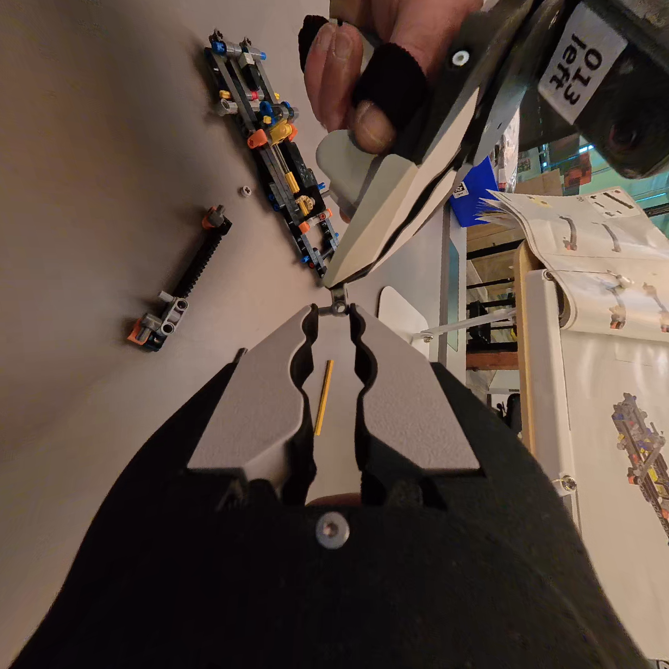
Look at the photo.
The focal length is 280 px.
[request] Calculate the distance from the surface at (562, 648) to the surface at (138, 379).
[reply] It comes to 18.5 cm.
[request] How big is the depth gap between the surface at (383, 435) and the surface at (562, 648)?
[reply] 3.3 cm farther.
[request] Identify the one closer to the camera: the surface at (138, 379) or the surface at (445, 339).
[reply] The nearer one is the surface at (138, 379).
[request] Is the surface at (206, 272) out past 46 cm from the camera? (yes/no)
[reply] No.
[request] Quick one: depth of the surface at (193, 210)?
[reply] Depth: 19.0 cm.
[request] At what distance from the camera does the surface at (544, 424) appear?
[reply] I'd say 25.1 cm.
